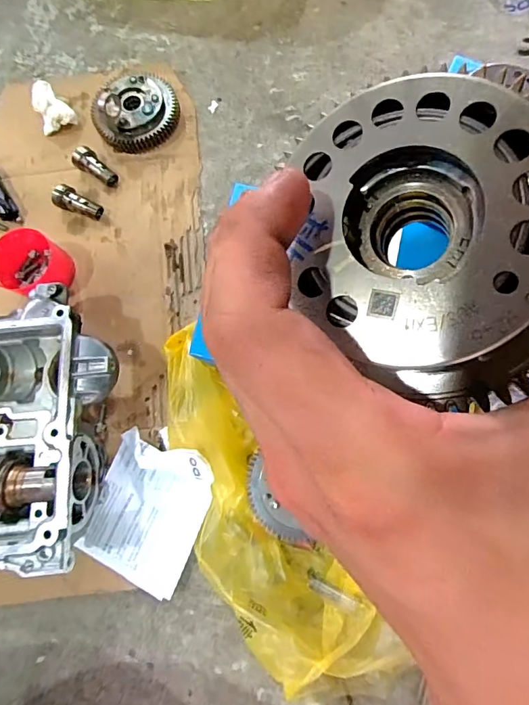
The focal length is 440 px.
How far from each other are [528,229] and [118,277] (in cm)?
45.0

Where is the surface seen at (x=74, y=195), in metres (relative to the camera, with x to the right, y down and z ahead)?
(-0.209, -0.176, 0.482)

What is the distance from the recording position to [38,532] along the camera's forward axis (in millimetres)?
366

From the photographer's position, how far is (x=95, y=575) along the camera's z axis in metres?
0.43

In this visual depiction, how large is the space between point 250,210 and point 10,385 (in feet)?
1.38

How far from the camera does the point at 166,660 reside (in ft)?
1.36

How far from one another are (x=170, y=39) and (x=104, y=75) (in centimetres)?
9.7

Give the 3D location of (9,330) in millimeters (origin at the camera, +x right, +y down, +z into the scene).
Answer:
(-223, -22, 400)

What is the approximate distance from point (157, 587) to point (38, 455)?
155 millimetres

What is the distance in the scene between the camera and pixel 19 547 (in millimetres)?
365

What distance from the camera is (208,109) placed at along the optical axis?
513 millimetres

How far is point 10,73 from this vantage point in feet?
1.82

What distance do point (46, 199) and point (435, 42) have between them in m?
0.51

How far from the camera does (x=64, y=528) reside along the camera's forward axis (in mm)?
362

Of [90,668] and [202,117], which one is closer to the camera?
[90,668]

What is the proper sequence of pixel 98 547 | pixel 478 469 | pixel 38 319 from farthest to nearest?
pixel 98 547 → pixel 38 319 → pixel 478 469

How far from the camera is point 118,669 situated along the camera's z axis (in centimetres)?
42.0

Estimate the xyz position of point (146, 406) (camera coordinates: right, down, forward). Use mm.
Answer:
(-116, 51, 452)

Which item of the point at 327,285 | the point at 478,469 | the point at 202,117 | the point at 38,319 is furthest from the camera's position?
the point at 202,117

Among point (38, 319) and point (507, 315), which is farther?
point (38, 319)

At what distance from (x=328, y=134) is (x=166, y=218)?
0.41 m

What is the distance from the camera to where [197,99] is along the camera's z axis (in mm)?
519
